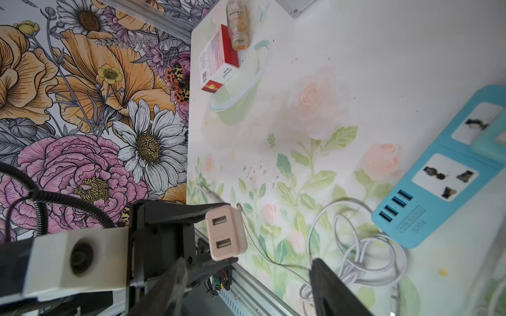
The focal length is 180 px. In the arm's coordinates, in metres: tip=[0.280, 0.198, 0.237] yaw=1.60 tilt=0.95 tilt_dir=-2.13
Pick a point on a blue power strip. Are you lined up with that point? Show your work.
Blue power strip: at (450, 172)
Where the gripper would land if lowered straight down: (376, 205)
Gap right in the picture ≈ 0.069 m
Gap up in the picture ≈ 0.046 m
Picture right, in the arm's axes = (cos(yaw), sin(yaw)) = (cos(1.60), sin(1.60)) = (-0.029, 1.000)
Picture up, in the arm's axes = (-sin(yaw), cos(yaw)) = (-1.000, -0.029)
Move = gap right · picture right + gap up · picture up = 0.069 · (-0.029, 1.000) + 0.046 · (-1.000, -0.029) = (-0.048, 0.068) m
New position = tip + move = (0.280, 0.198) + (-0.048, 0.068) = (0.232, 0.266) m
Length of the move = √((-0.048)² + 0.068²) = 0.083 m
Lined up (within 0.02 m)? 0.083 ≥ 0.02, so no
